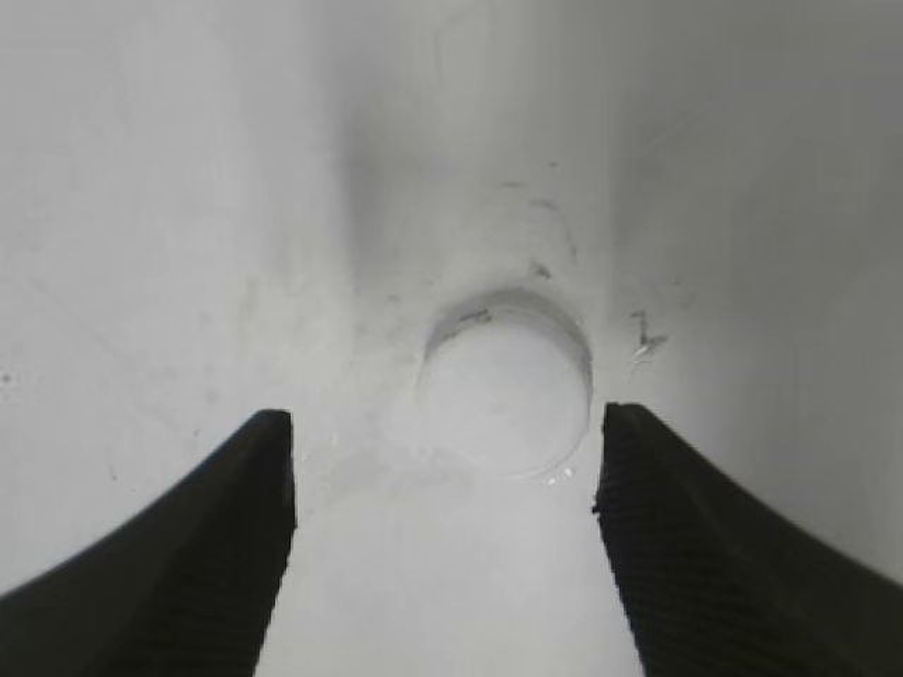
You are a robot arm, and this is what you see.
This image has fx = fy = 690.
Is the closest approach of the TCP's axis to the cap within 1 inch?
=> Yes
